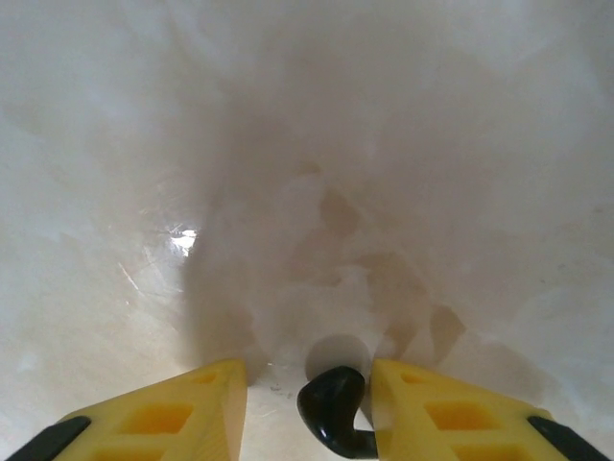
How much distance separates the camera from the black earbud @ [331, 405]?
8.7cm

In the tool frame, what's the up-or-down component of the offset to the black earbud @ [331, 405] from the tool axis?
0.1cm down

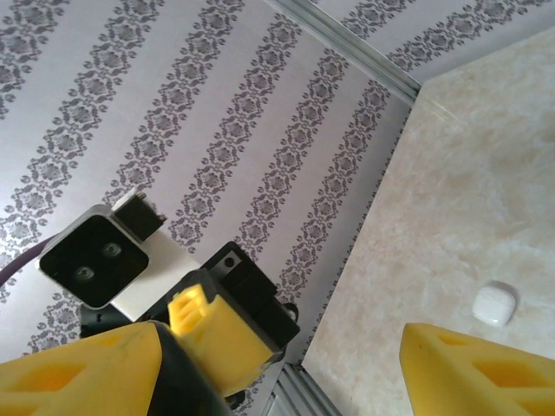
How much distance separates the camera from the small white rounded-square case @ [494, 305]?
40.2cm

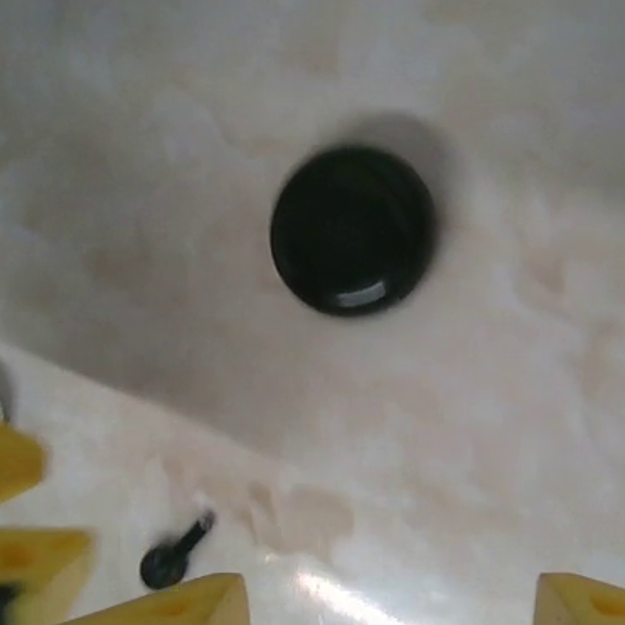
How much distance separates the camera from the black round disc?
18.0cm

